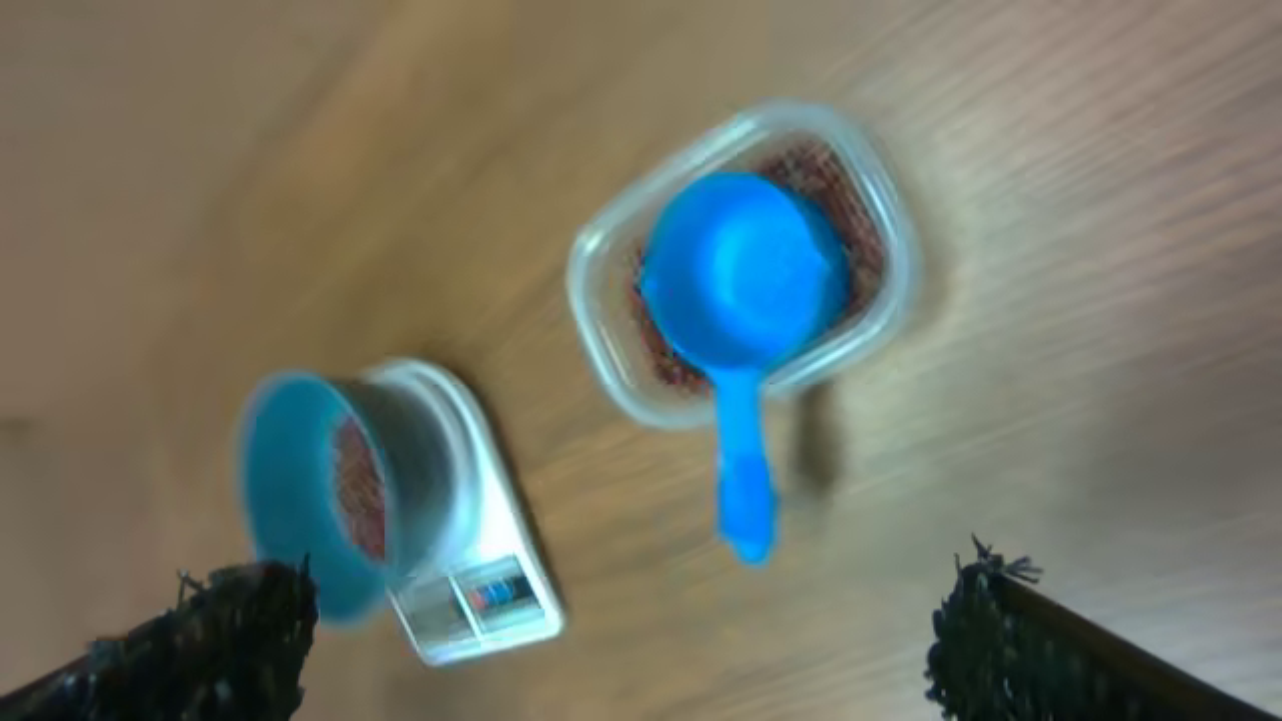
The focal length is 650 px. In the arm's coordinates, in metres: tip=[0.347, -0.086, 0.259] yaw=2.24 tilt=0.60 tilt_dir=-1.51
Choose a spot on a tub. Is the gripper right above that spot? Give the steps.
Tub: at (599, 319)
Going straight down, the gripper lands at: (897, 381)
Offset right in the picture ≈ -0.139 m
Offset up in the picture ≈ 0.029 m
Picture right, in the arm's axes = (cos(yaw), sin(yaw)) = (cos(2.24), sin(2.24)) = (-0.620, 0.784)
Picture up, in the arm's axes = (-sin(yaw), cos(yaw)) = (-0.784, -0.620)
Move = offset right × picture right + offset up × picture up = -0.139 × (-0.620, 0.784) + 0.029 × (-0.784, -0.620) = (0.063, -0.127) m
New position = tip + move = (0.347, -0.086) + (0.063, -0.127) = (0.410, -0.213) m
Length of the move = √(0.063² + (-0.127)²) = 0.142 m
Lined up (within 0.02 m)? 0.142 ≥ 0.02, so no
